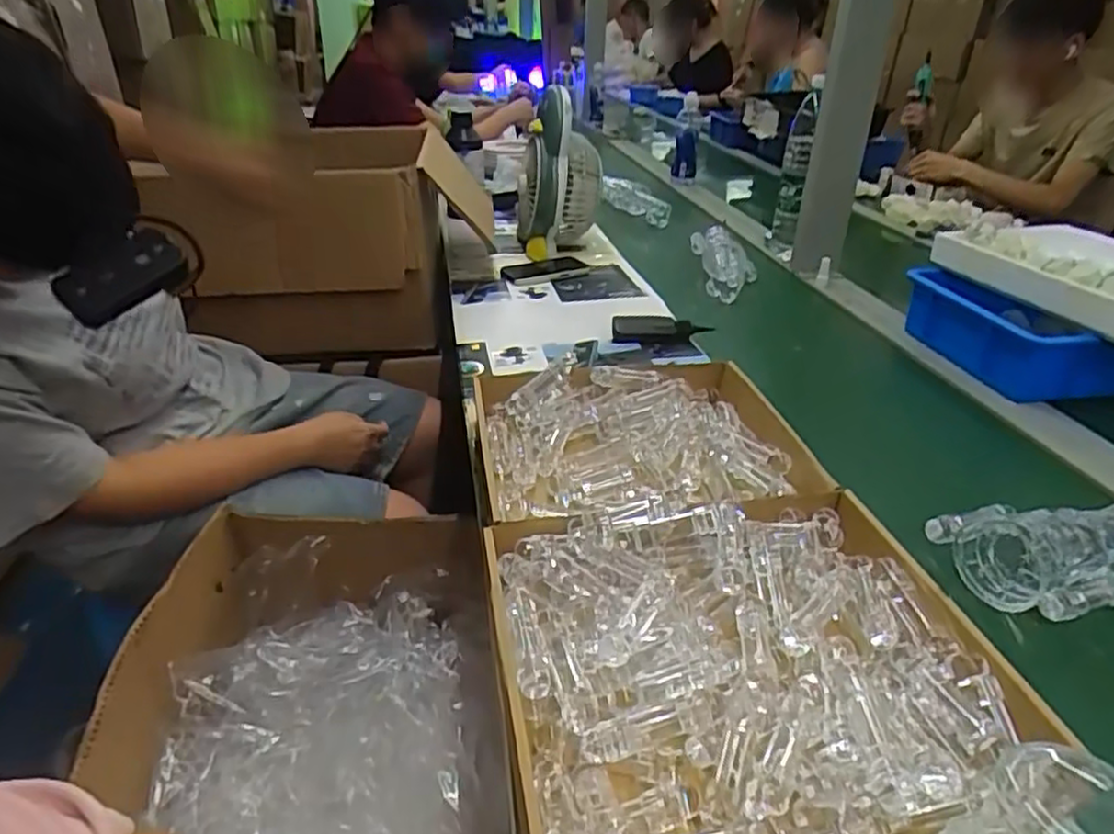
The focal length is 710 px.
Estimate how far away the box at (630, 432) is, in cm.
71.7
